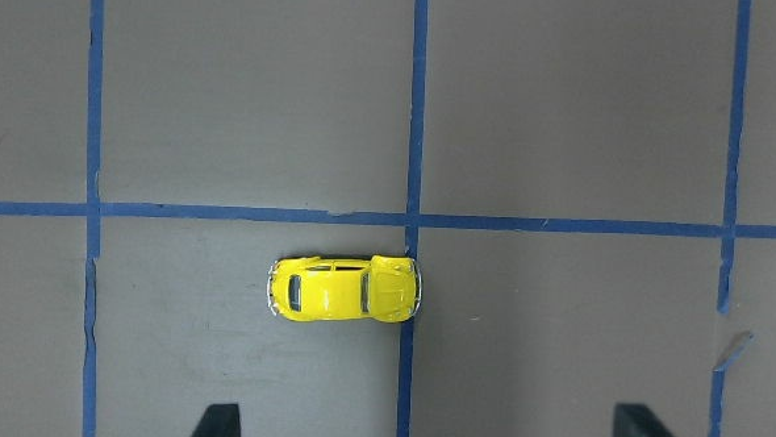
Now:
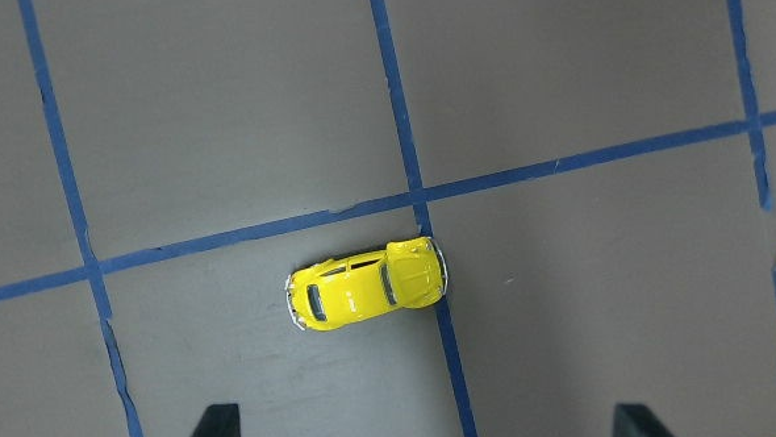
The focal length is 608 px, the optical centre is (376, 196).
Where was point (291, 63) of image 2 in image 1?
[328, 69]
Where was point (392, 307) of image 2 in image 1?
[363, 314]
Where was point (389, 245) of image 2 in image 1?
[375, 257]
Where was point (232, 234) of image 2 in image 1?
[232, 210]
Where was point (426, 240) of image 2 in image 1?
[410, 261]
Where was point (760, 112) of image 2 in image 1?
[737, 223]
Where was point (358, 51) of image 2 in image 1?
[391, 74]
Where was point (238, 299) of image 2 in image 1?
[221, 271]
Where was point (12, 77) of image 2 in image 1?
[68, 12]
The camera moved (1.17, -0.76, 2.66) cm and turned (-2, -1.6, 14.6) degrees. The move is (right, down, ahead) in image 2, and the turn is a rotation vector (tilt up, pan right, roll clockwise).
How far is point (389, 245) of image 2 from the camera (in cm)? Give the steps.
Match in image 1: (375, 257)
Lens distortion: small
Without the rotation = (375, 257) rotated by (2, 1.6, -14.6) degrees = (404, 232)
Disparity in x = 404 - 389 = 15 px
Pixels from centre = 404 - 376 = 28 px
Depth = (focal length * move right - pixels from centre * move ahead) / disparity = (608 * 1.17 - 28 * 2.66) / 15 = (711.36 - 74.48) / 15 = 636.88 / 15 = 42.5 cm
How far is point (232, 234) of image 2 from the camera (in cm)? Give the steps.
Match in image 1: (232, 210)
Lens distortion: small
Without the rotation = (232, 210) rotated by (2, 1.6, -14.6) degrees = (255, 222)
Disparity in x = 255 - 232 = 23 px
Pixels from centre = 255 - 376 = -121 px
Depth = (focal length * move right - pixels from centre * move ahead) / disparity = (608 * 1.17 - (-121) * 2.66) / 23 = (711.36 - (-321.86)) / 23 = 1033.22 / 23 = 44.9 cm
